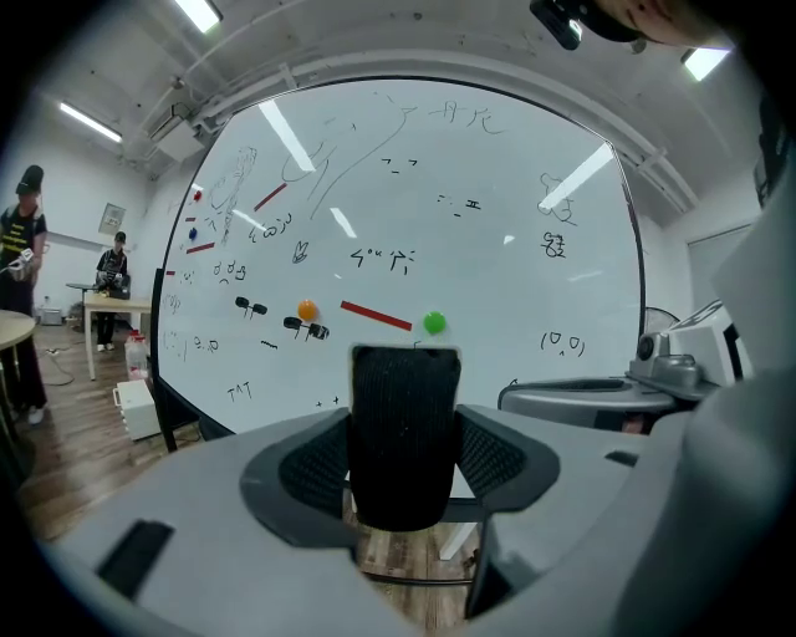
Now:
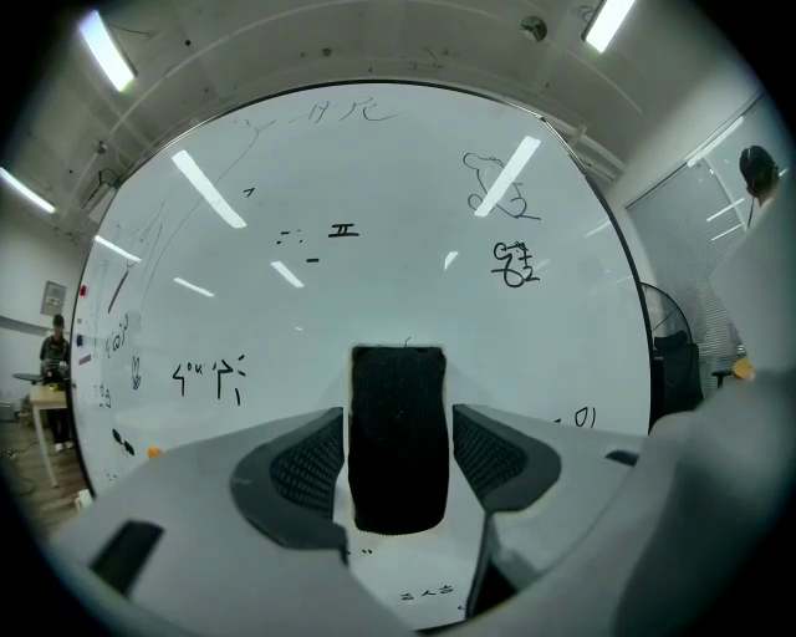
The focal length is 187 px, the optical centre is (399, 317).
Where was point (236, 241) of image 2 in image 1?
[409, 191]
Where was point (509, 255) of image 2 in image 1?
[551, 240]
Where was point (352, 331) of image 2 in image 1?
[472, 252]
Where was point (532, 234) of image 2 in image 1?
[569, 232]
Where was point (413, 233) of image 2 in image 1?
[506, 215]
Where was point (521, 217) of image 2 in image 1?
[566, 222]
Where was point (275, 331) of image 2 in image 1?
[434, 243]
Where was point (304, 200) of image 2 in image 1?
[451, 181]
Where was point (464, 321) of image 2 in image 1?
[522, 263]
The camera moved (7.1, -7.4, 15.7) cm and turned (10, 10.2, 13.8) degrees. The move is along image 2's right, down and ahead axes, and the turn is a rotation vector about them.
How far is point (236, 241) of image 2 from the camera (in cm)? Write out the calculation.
In image 1: (409, 191)
Lens distortion: too large to triangulate
Estimated depth ≈ 13.0 cm
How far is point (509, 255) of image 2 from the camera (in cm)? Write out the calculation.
In image 1: (551, 240)
Lens distortion: too large to triangulate
Estimated depth ≈ 14.9 cm
